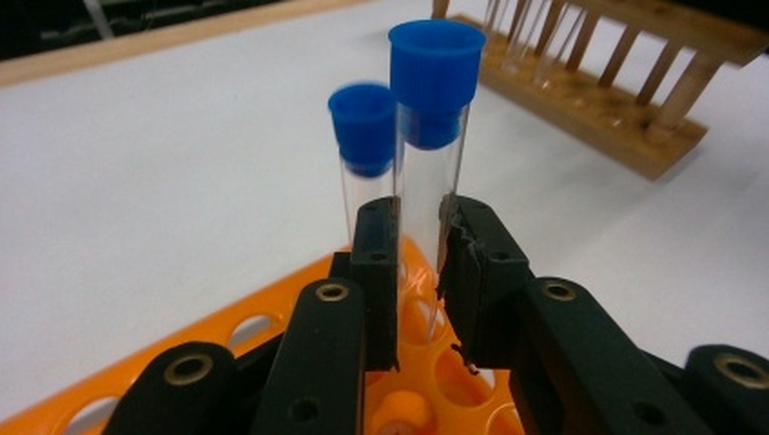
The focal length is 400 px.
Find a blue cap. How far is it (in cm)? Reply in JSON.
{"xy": [361, 104], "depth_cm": 9.0}
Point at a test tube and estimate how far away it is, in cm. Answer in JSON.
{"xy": [436, 46], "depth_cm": 6.0}
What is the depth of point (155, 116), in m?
0.28
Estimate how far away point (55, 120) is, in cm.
27.2
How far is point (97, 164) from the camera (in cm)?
24.4
